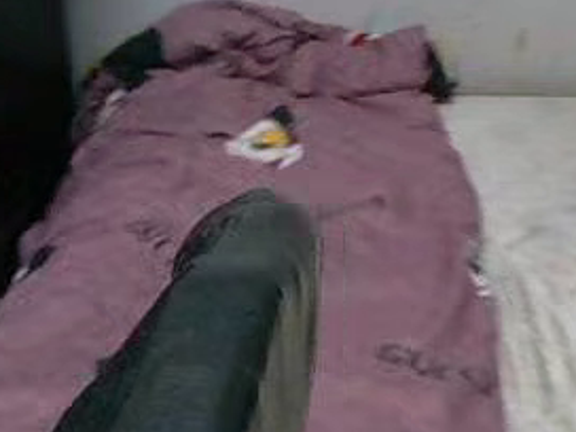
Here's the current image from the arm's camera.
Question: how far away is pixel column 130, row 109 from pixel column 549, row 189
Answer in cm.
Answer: Just about 53.8cm.

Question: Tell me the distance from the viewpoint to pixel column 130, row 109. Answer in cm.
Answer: Its depth is about 113.8cm.

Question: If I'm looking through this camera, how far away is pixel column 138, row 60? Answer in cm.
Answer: Roughly 122.7cm.

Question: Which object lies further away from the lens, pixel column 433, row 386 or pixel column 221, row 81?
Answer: I'd go with pixel column 221, row 81.

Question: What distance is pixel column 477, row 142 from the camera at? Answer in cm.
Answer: The depth is 111.2cm.

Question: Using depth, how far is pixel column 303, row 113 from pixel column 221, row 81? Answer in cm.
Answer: About 14.1cm.

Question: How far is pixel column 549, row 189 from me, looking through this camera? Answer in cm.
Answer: Its depth is about 98.4cm.

